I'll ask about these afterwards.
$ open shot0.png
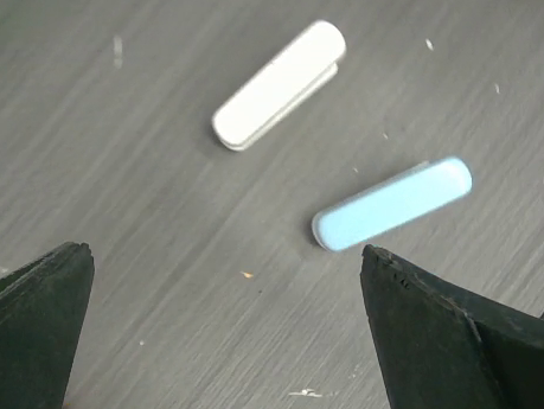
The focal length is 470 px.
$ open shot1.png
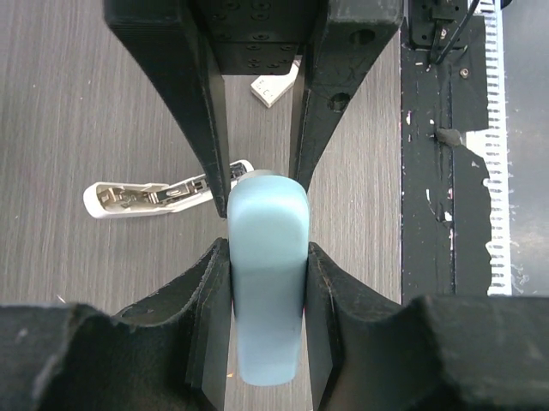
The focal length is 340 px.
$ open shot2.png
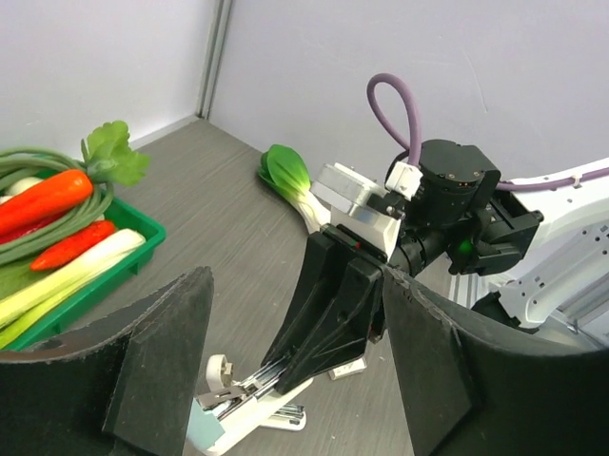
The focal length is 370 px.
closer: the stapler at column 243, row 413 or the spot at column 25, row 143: stapler at column 243, row 413
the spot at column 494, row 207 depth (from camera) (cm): 35
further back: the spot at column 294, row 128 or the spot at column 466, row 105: spot at column 294, row 128
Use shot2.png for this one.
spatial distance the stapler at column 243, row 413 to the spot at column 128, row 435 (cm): 20
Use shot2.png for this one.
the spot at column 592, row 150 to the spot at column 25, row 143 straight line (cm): 96
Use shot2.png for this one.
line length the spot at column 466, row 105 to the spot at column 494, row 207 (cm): 45
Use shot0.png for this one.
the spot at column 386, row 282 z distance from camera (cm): 13
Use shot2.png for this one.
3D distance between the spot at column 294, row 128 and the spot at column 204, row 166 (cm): 24
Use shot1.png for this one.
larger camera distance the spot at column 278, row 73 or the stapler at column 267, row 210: spot at column 278, row 73
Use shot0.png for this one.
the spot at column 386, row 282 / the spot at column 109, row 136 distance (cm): 27
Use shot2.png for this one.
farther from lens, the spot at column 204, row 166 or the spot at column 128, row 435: spot at column 204, row 166
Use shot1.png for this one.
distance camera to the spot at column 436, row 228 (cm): 39
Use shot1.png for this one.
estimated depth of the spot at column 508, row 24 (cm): 41
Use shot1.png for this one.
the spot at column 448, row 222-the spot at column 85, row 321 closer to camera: spot at column 85, row 321
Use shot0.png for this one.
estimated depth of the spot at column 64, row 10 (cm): 35
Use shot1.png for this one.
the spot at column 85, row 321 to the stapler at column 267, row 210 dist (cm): 8
